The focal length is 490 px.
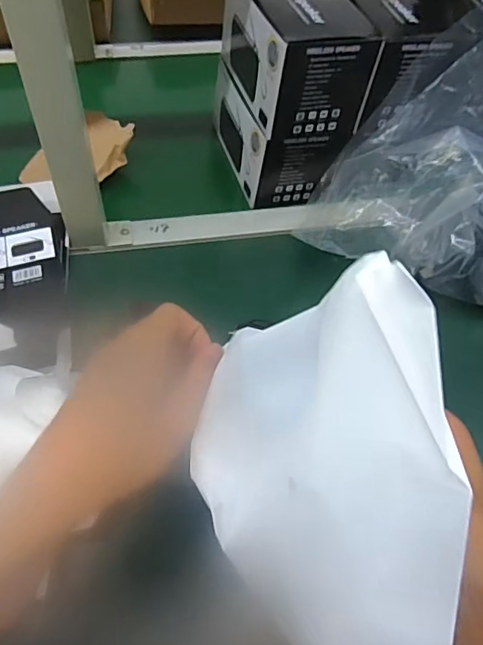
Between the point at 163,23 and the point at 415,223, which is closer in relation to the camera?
the point at 415,223

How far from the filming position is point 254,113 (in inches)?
22.20

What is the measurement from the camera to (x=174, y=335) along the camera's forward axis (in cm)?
29.7

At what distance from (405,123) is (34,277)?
373 millimetres

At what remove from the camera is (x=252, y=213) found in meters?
0.615

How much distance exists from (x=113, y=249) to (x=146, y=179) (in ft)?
0.580

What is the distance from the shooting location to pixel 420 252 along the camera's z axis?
54.8cm

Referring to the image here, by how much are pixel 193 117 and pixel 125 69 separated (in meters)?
0.352

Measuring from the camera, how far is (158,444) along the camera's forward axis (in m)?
0.281

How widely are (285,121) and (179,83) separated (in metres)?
0.584

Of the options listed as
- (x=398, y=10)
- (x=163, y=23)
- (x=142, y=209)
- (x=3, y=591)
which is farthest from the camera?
(x=163, y=23)

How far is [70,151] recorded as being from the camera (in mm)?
453

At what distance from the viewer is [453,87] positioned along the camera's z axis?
42.8cm

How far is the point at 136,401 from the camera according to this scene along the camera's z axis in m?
0.279

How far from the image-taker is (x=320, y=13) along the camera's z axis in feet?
1.633

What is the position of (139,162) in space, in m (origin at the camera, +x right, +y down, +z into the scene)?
(-0.143, -0.223, 0.678)

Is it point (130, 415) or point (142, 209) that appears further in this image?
point (142, 209)

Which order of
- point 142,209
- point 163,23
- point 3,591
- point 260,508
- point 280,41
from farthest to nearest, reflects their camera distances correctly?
point 163,23 → point 142,209 → point 280,41 → point 3,591 → point 260,508

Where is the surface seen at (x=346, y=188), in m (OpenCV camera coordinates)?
(0.114, -0.146, 0.539)

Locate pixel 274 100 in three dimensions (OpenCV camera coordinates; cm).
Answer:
(3.3, -23.0, 51.0)

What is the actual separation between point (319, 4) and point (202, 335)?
0.407 metres

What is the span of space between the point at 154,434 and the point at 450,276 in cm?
36.2

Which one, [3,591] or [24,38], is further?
[24,38]
